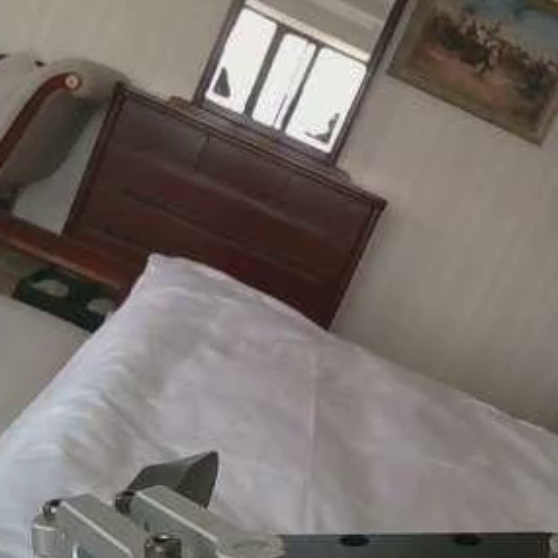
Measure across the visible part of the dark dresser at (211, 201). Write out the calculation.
True size: about 113.6 cm
Edge pixels: (92, 158), (361, 256)
Apparent size = sqrt((361 - 92)^2 + (256 - 158)^2) = 286 px
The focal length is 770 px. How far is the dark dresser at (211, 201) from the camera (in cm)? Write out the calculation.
Distance from the camera = focal length * true size / apparent size = 770 * 113.6 / 286 = 305.8 cm
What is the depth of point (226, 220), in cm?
311.9
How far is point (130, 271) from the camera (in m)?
1.68
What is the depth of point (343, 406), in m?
1.27
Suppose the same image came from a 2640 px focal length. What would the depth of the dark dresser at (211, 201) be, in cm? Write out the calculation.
Distance from the camera = focal length * true size / apparent size = 2640 * 113.6 / 286 = 1048.6 cm
